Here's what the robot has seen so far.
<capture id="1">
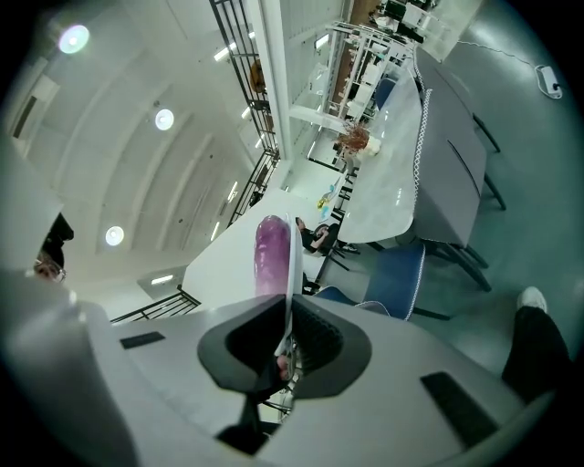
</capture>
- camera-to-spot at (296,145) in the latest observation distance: 5.29 metres
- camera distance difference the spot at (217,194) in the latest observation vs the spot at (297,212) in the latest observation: 3.26 metres
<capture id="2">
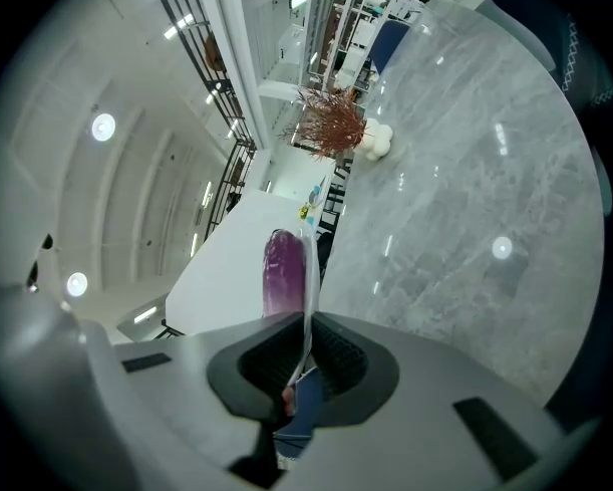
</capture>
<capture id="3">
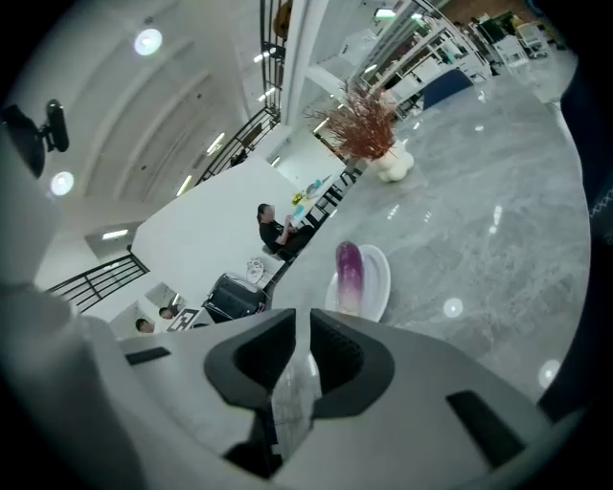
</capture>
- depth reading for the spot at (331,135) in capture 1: 7.01 metres
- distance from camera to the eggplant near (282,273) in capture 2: 0.14 metres
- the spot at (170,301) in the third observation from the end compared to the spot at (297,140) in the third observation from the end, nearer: The spot at (170,301) in the third observation from the end
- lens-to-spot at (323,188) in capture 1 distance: 6.10 metres
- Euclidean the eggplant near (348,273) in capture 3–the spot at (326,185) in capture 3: 1.21 metres
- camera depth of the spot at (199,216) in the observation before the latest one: 6.41 metres
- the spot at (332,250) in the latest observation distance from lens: 0.41 metres
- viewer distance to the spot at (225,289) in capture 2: 3.13 metres
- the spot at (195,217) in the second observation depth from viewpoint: 6.31 metres
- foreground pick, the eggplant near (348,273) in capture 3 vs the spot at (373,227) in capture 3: The eggplant near (348,273) in capture 3
